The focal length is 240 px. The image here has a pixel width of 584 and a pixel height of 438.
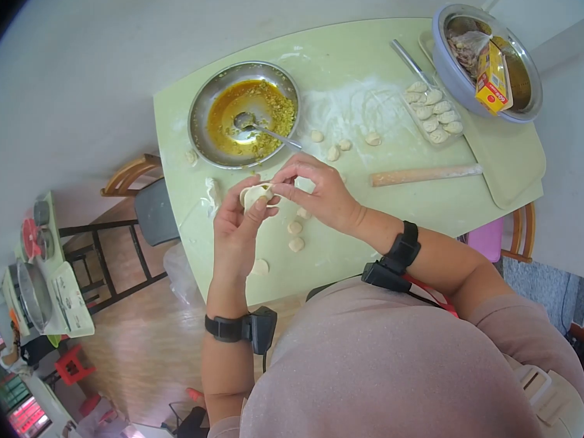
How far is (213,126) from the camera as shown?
0.493m

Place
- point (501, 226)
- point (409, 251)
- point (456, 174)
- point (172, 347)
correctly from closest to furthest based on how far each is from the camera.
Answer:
1. point (409, 251)
2. point (456, 174)
3. point (501, 226)
4. point (172, 347)

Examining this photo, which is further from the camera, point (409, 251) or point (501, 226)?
point (501, 226)

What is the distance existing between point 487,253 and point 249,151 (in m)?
1.087

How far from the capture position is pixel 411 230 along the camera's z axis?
0.292 m

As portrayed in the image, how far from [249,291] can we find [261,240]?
120mm

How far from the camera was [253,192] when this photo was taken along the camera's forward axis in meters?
0.304

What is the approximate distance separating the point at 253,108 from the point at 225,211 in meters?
0.292

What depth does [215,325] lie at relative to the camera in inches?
11.38

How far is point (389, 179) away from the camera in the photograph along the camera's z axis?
43.8 centimetres

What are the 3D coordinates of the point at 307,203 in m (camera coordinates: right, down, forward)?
(0.019, -0.019, 0.296)

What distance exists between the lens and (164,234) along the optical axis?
98.9 centimetres

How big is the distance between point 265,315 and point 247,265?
2.82 inches

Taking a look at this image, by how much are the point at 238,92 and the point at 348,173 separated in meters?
0.311

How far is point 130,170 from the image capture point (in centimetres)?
80.8

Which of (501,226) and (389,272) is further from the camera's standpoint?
(501,226)

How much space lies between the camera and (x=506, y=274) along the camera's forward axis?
3.150ft

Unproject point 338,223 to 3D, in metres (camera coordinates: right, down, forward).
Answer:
(0.059, 0.005, 0.298)

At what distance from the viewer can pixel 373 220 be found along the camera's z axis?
0.297 m

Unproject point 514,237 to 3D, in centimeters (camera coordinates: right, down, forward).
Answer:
(102.3, 7.8, 74.0)

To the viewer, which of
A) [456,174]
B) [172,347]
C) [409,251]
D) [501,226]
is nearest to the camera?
[409,251]

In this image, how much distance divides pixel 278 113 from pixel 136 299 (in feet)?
4.903

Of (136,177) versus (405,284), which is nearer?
(405,284)
